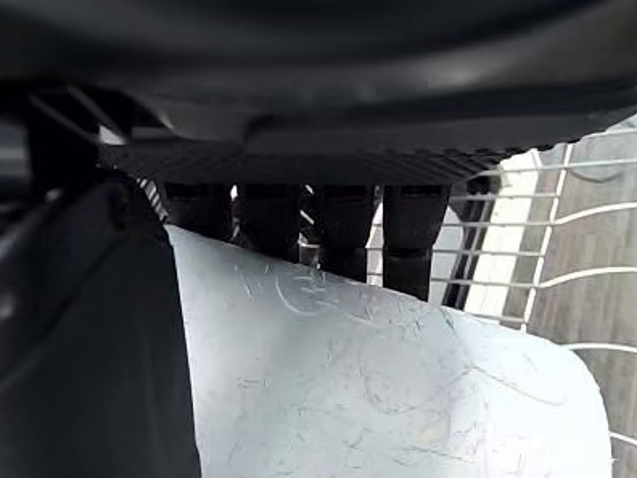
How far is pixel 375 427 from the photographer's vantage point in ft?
0.305

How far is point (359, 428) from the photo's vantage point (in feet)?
0.304

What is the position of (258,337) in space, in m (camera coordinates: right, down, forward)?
(-0.012, 0.020, 0.098)

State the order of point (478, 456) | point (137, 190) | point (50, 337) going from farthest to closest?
1. point (478, 456)
2. point (137, 190)
3. point (50, 337)

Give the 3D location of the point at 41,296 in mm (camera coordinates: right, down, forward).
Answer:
(-24, 5, 41)

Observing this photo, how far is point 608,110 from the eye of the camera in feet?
0.204

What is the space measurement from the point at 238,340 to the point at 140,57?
0.209ft

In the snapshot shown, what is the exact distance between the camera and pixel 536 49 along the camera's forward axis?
0.166 feet

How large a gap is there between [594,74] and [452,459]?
0.238ft

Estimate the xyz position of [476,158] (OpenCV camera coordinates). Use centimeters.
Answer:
(2.7, -1.4, 8.0)

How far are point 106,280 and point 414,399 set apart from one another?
65 mm

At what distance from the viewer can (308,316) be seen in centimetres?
10.1

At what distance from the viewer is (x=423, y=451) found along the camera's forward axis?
9.3 centimetres

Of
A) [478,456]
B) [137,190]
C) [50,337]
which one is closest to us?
[50,337]

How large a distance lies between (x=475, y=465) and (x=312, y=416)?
1.28 inches

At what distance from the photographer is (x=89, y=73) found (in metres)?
0.047

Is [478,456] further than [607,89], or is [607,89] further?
[478,456]

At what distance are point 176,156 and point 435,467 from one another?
7.5cm

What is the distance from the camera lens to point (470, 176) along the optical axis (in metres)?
0.095

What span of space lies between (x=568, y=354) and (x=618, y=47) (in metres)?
0.076

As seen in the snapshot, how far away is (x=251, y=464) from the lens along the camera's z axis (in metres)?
0.090

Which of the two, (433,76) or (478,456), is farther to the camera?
(478,456)

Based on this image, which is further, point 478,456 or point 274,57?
point 478,456
